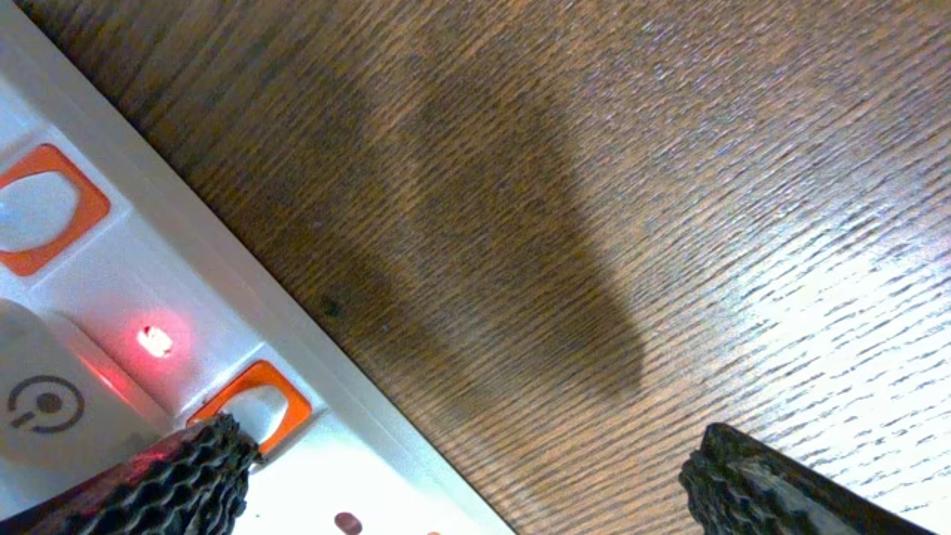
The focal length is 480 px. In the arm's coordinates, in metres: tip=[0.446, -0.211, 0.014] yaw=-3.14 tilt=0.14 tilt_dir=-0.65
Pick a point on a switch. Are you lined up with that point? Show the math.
Switch: pixel (247, 409)
Going straight down, the gripper lands at: (480, 382)
Error right in the picture ≈ -0.044 m
Error up in the picture ≈ 0.005 m (as if seen from straight overhead; perspective puts the point's pixel below the landing spot)
Picture right, in the arm's axes = (cos(yaw), sin(yaw)) = (cos(-3.14), sin(-3.14)) = (-1.000, -0.002)
Picture up, in the arm's axes = (-sin(yaw), cos(yaw)) = (0.002, -1.000)
Move = error right × picture right + error up × picture up = -0.044 × (-1.000, -0.002) + 0.005 × (0.002, -1.000) = (0.044, -0.005) m
Goal = tip + move = (0.446, -0.211) + (0.044, -0.005) = (0.490, -0.216) m
Distance to move = √(0.044² + (-0.005)²) = 0.044 m
Lined up (within 0.02 m)? 0.044 ≥ 0.02, so no
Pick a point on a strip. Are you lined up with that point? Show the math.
Strip: pixel (134, 283)
Going straight down, the gripper lands at: (480, 382)
Error right in the picture ≈ -0.064 m
Error up in the picture ≈ 0.030 m
Picture right, in the arm's axes = (cos(yaw), sin(yaw)) = (cos(-3.14), sin(-3.14)) = (-1.000, -0.002)
Picture up, in the arm's axes = (-sin(yaw), cos(yaw)) = (0.002, -1.000)
Move = error right × picture right + error up × picture up = -0.064 × (-1.000, -0.002) + 0.030 × (0.002, -1.000) = (0.064, -0.030) m
Goal = tip + move = (0.446, -0.211) + (0.064, -0.030) = (0.510, -0.241) m
Distance to move = √(0.064² + (-0.030)²) = 0.071 m
Lined up (within 0.02 m)? 0.071 ≥ 0.02, so no
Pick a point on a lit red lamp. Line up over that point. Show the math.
Lit red lamp: pixel (153, 341)
Going straight down, the gripper lands at: (480, 382)
Error right in the picture ≈ -0.061 m
Error up in the picture ≈ 0.019 m
Picture right, in the arm's axes = (cos(yaw), sin(yaw)) = (cos(-3.14), sin(-3.14)) = (-1.000, -0.002)
Picture up, in the arm's axes = (-sin(yaw), cos(yaw)) = (0.002, -1.000)
Move = error right × picture right + error up × picture up = -0.061 × (-1.000, -0.002) + 0.019 × (0.002, -1.000) = (0.061, -0.019) m
Goal = tip + move = (0.446, -0.211) + (0.061, -0.019) = (0.507, -0.230) m
Distance to move = √(0.061² + (-0.019)²) = 0.064 m
Lined up already (within 0.02 m)? 0.064 ≥ 0.02, so no
